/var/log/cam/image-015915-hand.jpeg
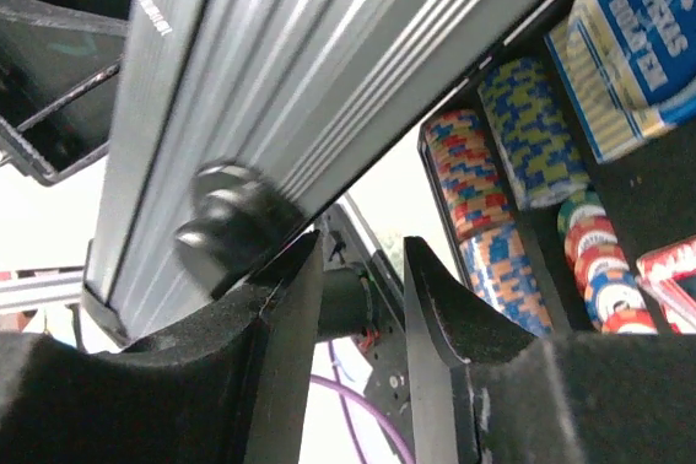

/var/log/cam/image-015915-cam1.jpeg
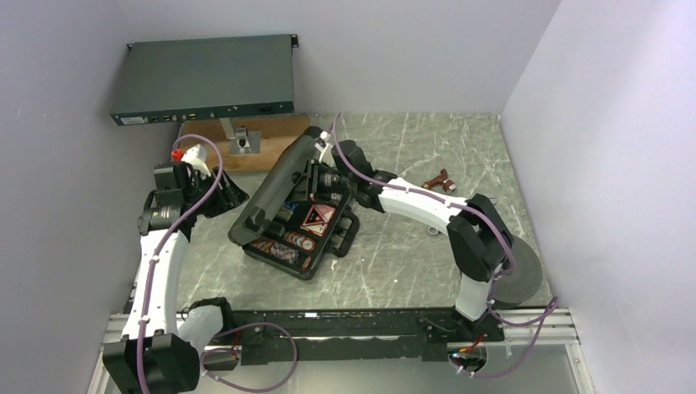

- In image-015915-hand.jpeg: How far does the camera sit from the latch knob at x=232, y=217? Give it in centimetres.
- In camera coordinates, the latch knob at x=232, y=217 has a depth of 11.0 centimetres.
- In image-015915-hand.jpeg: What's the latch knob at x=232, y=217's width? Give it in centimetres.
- Width-wise, the latch knob at x=232, y=217 comes in at 2.7 centimetres.
